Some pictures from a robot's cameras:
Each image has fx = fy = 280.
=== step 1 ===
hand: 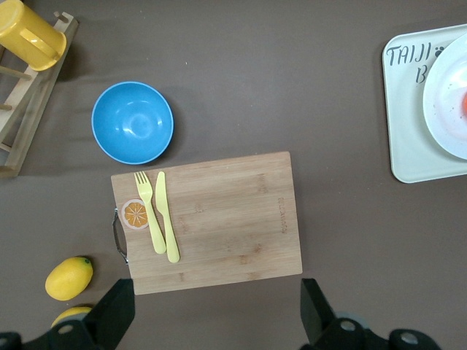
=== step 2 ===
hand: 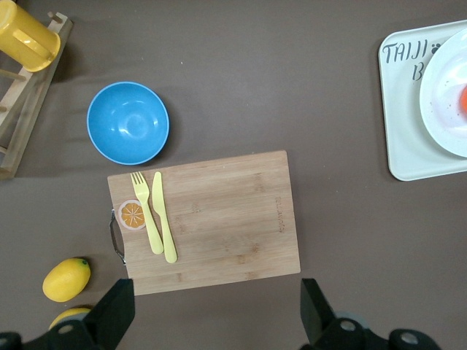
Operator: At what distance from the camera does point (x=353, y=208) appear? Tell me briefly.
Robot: The distance between the lens and point (x=353, y=208) is 53.8 centimetres.
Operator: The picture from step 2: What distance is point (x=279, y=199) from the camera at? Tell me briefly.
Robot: The distance between the lens and point (x=279, y=199) is 52.1 centimetres.
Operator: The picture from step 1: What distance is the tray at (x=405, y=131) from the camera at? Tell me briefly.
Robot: Along the camera's viewing axis, the tray at (x=405, y=131) is 51.7 centimetres out.
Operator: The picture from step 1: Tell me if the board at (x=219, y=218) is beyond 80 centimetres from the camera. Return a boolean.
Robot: false
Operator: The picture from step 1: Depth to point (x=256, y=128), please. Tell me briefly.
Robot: From where the picture was taken, point (x=256, y=128) is about 51.9 centimetres away.
